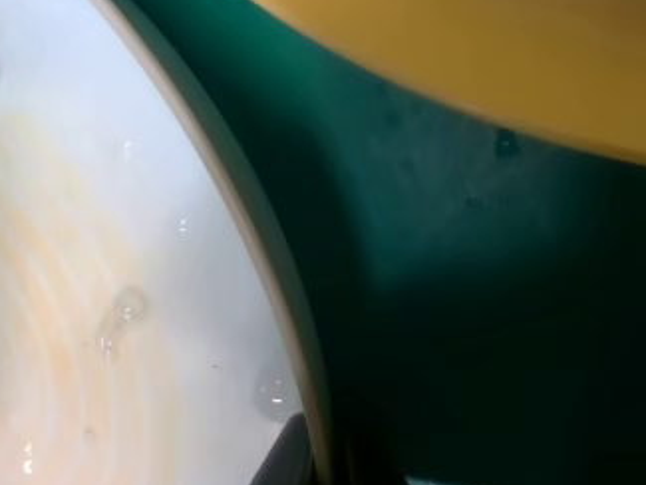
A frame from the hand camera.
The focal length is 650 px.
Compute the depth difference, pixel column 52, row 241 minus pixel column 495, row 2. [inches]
1.3
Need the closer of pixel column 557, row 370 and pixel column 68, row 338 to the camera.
pixel column 557, row 370
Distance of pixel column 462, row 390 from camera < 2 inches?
No.
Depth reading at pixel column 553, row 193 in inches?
3.2
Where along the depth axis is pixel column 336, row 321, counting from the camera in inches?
3.8
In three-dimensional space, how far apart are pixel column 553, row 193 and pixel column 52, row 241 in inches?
3.1
